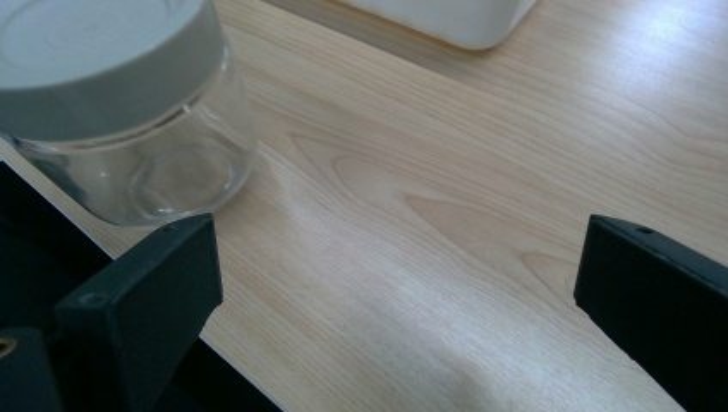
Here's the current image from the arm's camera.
> Where in the image do you see the jar, and how far from the camera (in inches)? Write 'None' for anything that's not in the picture.
(129, 112), 4.2 in
